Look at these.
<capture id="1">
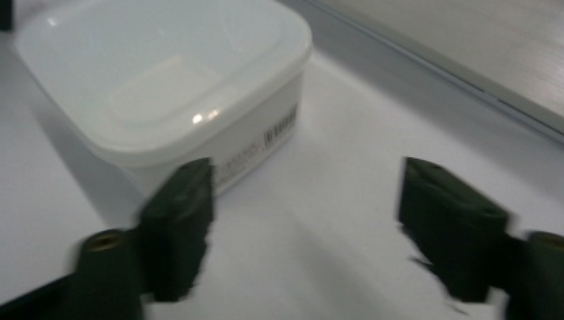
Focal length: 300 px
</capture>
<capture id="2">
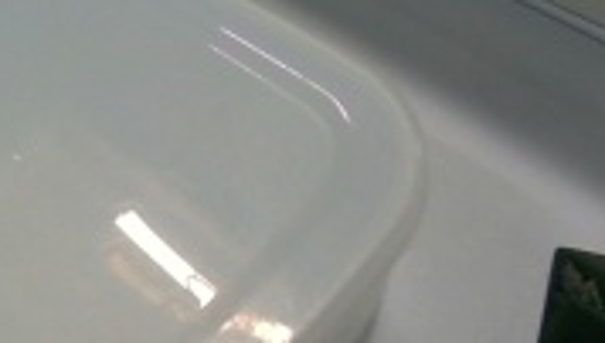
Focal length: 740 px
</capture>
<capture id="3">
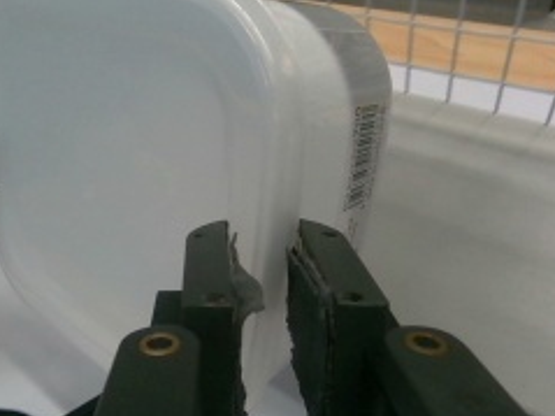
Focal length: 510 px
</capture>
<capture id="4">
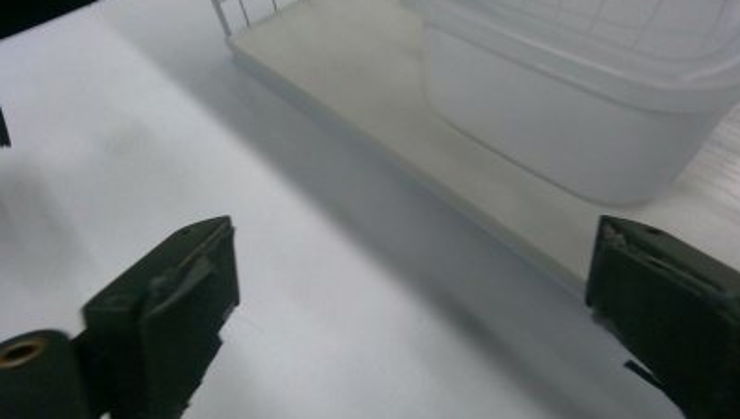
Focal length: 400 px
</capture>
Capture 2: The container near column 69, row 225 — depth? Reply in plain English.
The container near column 69, row 225 appears at a camera distance of 19.9 centimetres.
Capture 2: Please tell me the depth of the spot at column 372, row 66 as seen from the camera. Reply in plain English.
From the lens, the spot at column 372, row 66 is about 23.2 centimetres away.
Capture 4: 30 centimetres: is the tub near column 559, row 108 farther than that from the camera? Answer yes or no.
No
